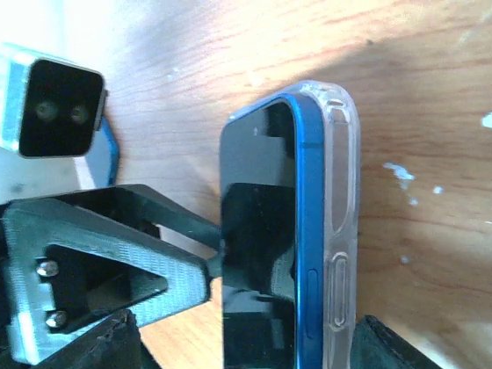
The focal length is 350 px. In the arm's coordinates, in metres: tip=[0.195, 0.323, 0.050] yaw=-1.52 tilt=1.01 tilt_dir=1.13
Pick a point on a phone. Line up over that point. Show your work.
Phone: at (286, 235)
Going straight down, the gripper lands at: (283, 315)
Error right in the picture ≈ 0.001 m
Error up in the picture ≈ 0.025 m
Picture right, in the arm's axes = (cos(yaw), sin(yaw)) = (cos(-1.52), sin(-1.52)) = (0.051, -0.999)
Picture up, in the arm's axes = (-sin(yaw), cos(yaw)) = (0.999, 0.051)
Move = error right × picture right + error up × picture up = 0.001 × (0.051, -0.999) + 0.025 × (0.999, 0.051) = (0.025, 0.000) m
Target = tip + move = (0.195, 0.323) + (0.025, 0.000) = (0.220, 0.323) m
Length of the move = √(0.025² + 0.000²) = 0.025 m
Lined up before the move (within 0.02 m)? 0.025 ≥ 0.02, so no
